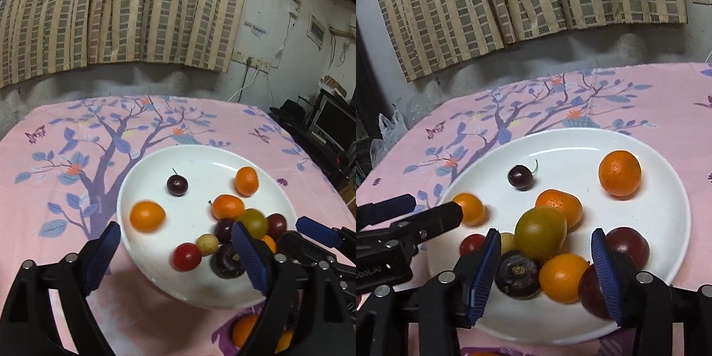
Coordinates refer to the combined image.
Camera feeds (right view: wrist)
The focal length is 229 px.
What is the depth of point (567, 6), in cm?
71.6
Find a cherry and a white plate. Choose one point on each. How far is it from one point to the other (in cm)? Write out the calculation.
Cherry: pixel (521, 176), depth ≈ 25.9 cm
White plate: pixel (664, 220), depth ≈ 18.4 cm
Offset across the image ≈ 14.0 cm
Depth offset = 25.9 - 18.4 = 7.5 cm
Total distance = √(offset across the image² + depth offset²) = √(14.0² + 7.5²) = 15.9 cm
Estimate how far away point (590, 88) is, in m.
0.45
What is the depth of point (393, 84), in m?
1.18
